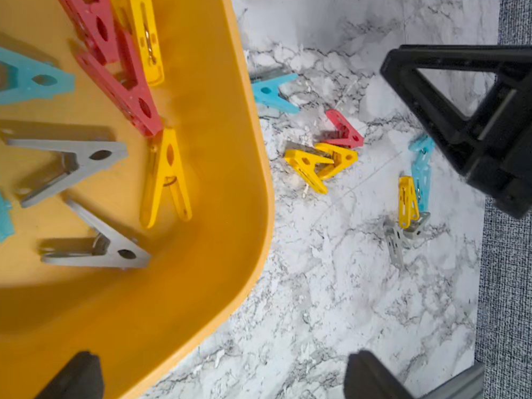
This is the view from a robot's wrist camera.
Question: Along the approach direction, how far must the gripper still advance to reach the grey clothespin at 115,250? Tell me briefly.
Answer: 0.087 meters.

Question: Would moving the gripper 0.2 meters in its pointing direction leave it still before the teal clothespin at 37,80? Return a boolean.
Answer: false

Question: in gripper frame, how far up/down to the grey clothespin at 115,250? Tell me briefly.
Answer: Move 0.036 meters down.

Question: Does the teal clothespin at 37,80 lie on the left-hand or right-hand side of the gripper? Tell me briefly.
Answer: It's left for the teal clothespin at 37,80.

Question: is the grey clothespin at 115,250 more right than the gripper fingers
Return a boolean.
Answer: false

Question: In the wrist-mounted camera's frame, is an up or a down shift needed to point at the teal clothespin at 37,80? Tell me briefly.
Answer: Up from the camera's view.

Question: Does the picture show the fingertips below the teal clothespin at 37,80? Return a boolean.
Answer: True.

